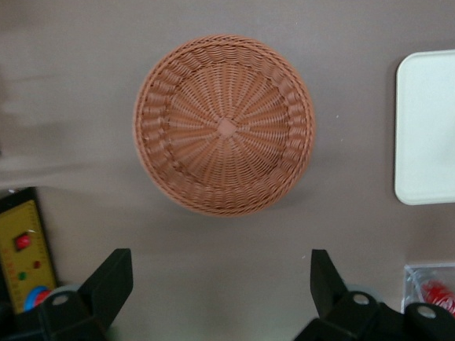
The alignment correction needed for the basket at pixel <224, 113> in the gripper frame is 2.4 centimetres to the left and 6.5 centimetres up.
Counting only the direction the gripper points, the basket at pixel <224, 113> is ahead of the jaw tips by 38.4 centimetres.
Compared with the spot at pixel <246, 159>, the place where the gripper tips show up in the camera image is lower.
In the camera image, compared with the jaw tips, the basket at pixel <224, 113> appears higher.
